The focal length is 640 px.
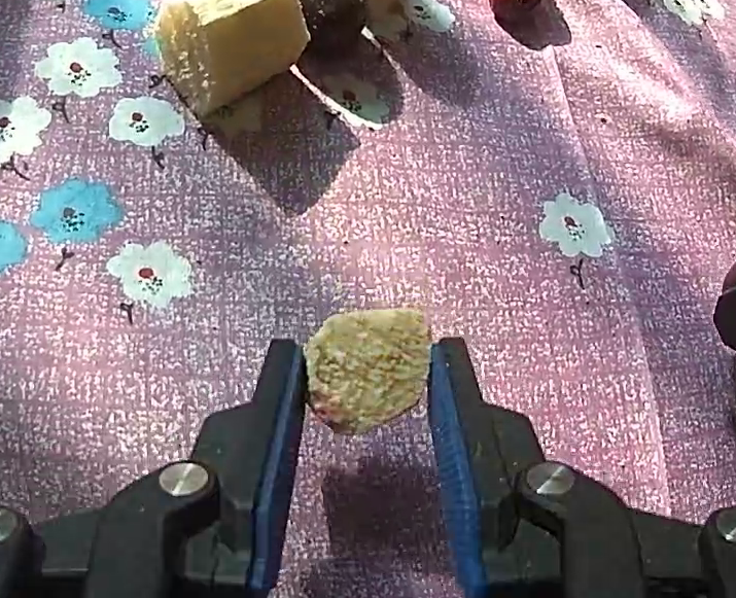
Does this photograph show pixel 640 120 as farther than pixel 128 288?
Yes

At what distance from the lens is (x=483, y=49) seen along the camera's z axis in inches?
7.88

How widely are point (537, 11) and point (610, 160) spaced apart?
0.213 ft

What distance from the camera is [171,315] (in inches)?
5.90

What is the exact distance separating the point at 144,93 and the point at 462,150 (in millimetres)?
95

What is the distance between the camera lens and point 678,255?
0.19 m

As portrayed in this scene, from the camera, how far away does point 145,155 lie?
0.525ft

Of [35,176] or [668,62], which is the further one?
[668,62]

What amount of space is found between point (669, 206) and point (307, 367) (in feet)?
0.47

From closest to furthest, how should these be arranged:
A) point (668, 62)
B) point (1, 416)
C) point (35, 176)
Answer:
point (1, 416), point (35, 176), point (668, 62)

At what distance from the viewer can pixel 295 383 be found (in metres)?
0.11

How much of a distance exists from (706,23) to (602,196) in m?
0.13

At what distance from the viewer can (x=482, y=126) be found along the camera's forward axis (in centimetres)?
18.8

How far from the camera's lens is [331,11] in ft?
0.56

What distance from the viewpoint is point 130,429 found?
0.14 m

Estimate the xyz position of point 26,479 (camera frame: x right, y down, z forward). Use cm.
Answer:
(-7.8, 4.5, 12.9)

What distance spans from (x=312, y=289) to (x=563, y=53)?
0.12 meters

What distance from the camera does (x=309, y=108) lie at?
0.579 feet

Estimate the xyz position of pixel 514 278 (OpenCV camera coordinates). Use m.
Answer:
(0.041, -0.005, 0.174)

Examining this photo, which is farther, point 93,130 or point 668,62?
point 668,62

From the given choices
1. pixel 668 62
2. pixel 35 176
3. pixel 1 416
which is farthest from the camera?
pixel 668 62

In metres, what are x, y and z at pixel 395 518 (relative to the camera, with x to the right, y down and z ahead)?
(0.007, 0.053, 0.146)

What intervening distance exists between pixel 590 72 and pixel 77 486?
7.95 inches
